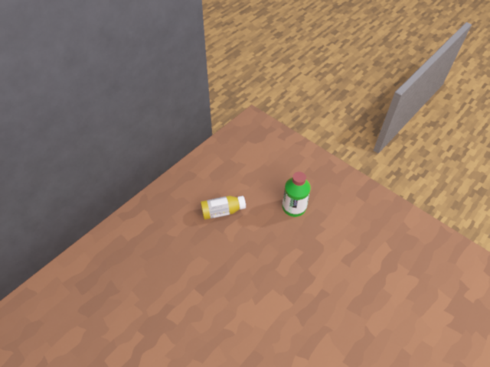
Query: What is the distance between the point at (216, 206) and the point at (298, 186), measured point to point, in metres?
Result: 0.197 m
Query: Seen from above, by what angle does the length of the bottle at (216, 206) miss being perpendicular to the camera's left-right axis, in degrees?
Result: 75°
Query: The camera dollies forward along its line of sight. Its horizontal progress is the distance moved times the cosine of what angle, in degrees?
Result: 53°
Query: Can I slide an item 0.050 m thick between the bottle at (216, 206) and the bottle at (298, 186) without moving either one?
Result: Yes
